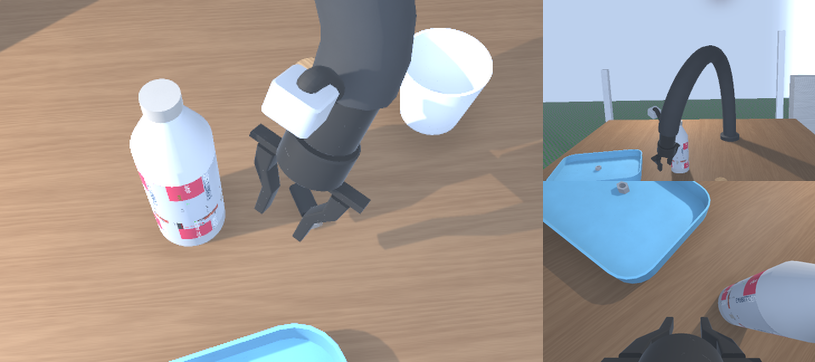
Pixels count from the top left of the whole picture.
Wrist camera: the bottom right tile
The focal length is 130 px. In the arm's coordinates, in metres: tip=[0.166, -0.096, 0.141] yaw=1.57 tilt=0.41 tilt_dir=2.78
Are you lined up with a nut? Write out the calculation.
Nut: at (622, 186)
Spot straight below the gripper: (683, 320)
Gap right in the image ≈ -0.129 m
Gap up in the image ≈ 0.241 m
Image right, in the arm's axes = (cos(yaw), sin(yaw)) = (cos(1.57), sin(1.57)) = (0.001, 1.000)
Image up, in the arm's axes = (-sin(yaw), cos(yaw)) = (-1.000, 0.001)
Move = gap right × image right + gap up × image up = -0.129 × (0.001, 1.000) + 0.241 × (-1.000, 0.001) = (-0.241, -0.129) m
Goal = tip + move = (0.166, -0.096) + (-0.241, -0.129) = (-0.075, -0.225) m
Length of the move = √((-0.241)² + (-0.129)²) = 0.273 m
Lined up (within 0.02 m)? 0.273 ≥ 0.02, so no
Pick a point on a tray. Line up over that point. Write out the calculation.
Tray: at (605, 214)
Spot straight below the gripper: (683, 320)
Gap right in the image ≈ -0.146 m
Gap up in the image ≈ 0.174 m
Image right, in the arm's axes = (cos(yaw), sin(yaw)) = (cos(1.57), sin(1.57)) = (0.001, 1.000)
Image up, in the arm's axes = (-sin(yaw), cos(yaw)) = (-1.000, 0.001)
Move = gap right × image right + gap up × image up = -0.146 × (0.001, 1.000) + 0.174 × (-1.000, 0.001) = (-0.174, -0.146) m
Goal = tip + move = (0.166, -0.096) + (-0.174, -0.146) = (-0.008, -0.242) m
Length of the move = √((-0.174)² + (-0.146)²) = 0.227 m
Lined up before moving (within 0.02 m)? 0.227 ≥ 0.02, so no
